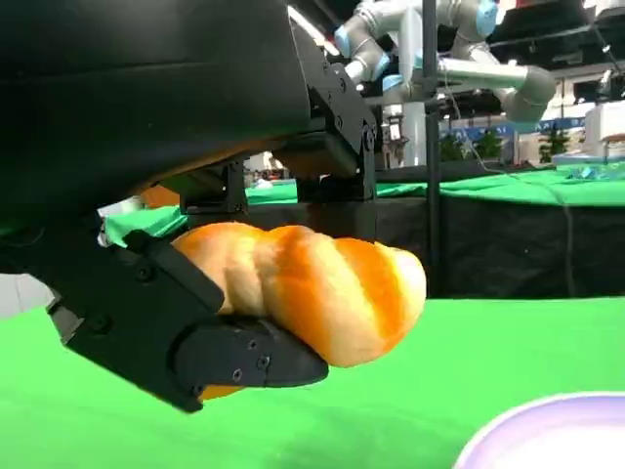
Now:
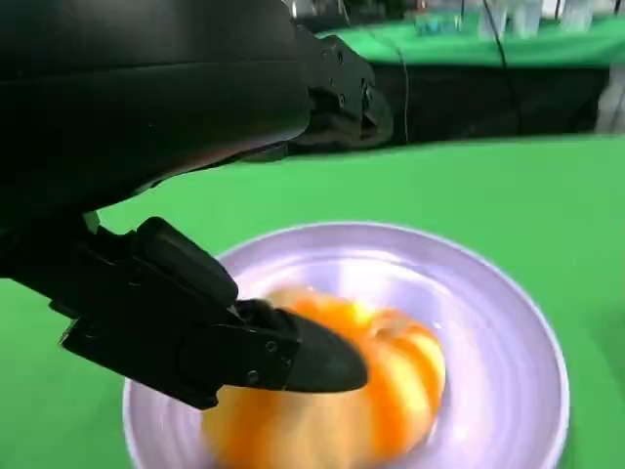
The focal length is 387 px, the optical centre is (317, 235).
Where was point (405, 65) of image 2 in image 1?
[567, 207]
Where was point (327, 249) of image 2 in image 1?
out of view
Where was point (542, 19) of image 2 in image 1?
out of view
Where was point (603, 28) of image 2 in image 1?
out of view
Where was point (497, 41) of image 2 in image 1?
out of view
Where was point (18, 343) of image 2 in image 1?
out of view
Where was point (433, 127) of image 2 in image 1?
[602, 272]
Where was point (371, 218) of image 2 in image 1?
out of view
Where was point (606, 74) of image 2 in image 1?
out of view
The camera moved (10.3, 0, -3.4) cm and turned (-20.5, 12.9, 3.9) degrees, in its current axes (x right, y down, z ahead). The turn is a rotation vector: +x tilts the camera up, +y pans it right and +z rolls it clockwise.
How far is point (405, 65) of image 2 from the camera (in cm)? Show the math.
Match in image 1: (567, 207)
Lens distortion: small
Without the rotation = (567, 207) rotated by (20.5, -12.9, -3.9) degrees = (467, 55)
Disparity in x = 467 − 405 = 62 px
Pixels from centre = 467 − 317 = 150 px
Depth = (focal length × move right − pixels from centre × move ahead) / disparity = (387 × 10.3 − 150 × (-3.4)) / 62 = (3986.1 − (-510)) / 62 = 4496.1 / 62 = 72.5 cm
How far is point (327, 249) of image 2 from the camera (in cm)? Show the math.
Match in image 1: out of view, so can't triangulate
Depth by eye ≈ 26.9 cm
